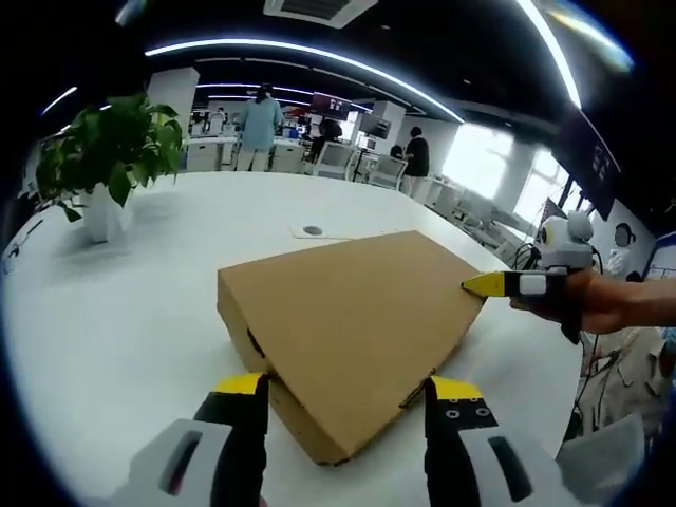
Operator: Which is the closer of the two, the small round disc at (312, 229) or the shut brown cardboard shoe box at (349, 306)?
[A] the shut brown cardboard shoe box
[B] the small round disc
Robot: [A]
Operator: Where along the depth axis is the spot at pixel (270, 138), counting from the camera?
[A] 4.40 m
[B] 2.07 m
Robot: [B]
Operator: Let me check the distance from the small round disc at (312, 229) to the shut brown cardboard shoe box at (349, 306).
[A] 0.35 m
[B] 0.08 m
[C] 0.04 m
[D] 0.16 m
Robot: [A]
Operator: What's the depth to the spot at pixel (207, 192)?
[A] 0.52 m
[B] 0.75 m
Robot: [A]
Operator: From where this photo was taken, how far away is the spot at pixel (183, 351)?
[A] 0.11 m
[B] 0.28 m
[C] 0.17 m
Robot: [C]
Operator: The spot at pixel (190, 270) is how far from the camera?
[A] 0.42 m
[B] 0.27 m
[C] 0.65 m
[D] 0.17 m
Robot: [B]
